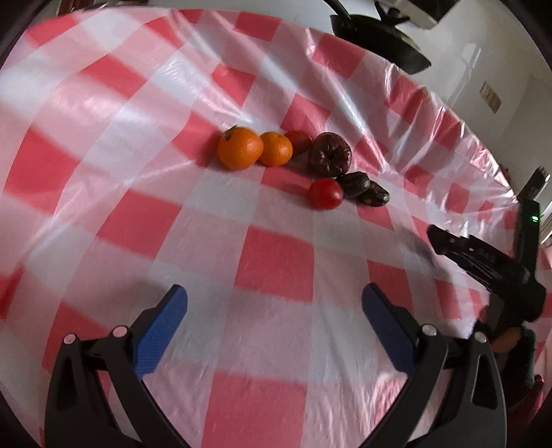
### For the log: distance between the tomato located at 325,194 and the large dark fruit located at 329,154, in cm? Leave out the unit.
5.5

### What distance is the tomato located at 325,194 from the camera at, in cm? Leave out the unit.
19.6

### How far is the point at 228,159 from where the picture was taken, in cm? Leave out the unit.
18.8

### Tell me which of the point at 339,72 and the point at 348,390 sits nearer to the lens.
point at 348,390

### camera to the point at 127,124 distance pls
Answer in cm. Leave out the unit.
11.7

### Taking depth into account, what's the distance between the point at 229,199 and the point at 228,159, in cm? Leave out the unit.
4.0

